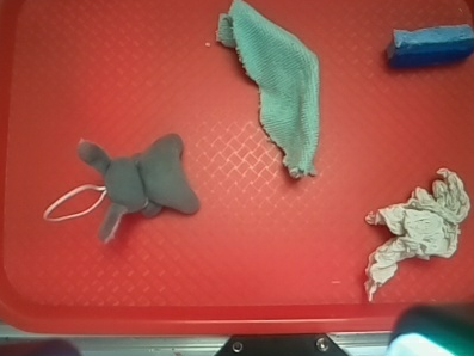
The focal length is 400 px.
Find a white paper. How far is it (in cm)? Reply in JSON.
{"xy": [423, 225], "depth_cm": 26.7}
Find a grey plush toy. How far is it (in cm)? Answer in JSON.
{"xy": [142, 184], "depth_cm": 27.3}
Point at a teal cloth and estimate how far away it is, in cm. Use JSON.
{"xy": [284, 80], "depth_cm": 28.4}
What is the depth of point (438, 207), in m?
0.275
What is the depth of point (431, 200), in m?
0.286
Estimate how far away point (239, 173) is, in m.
0.299
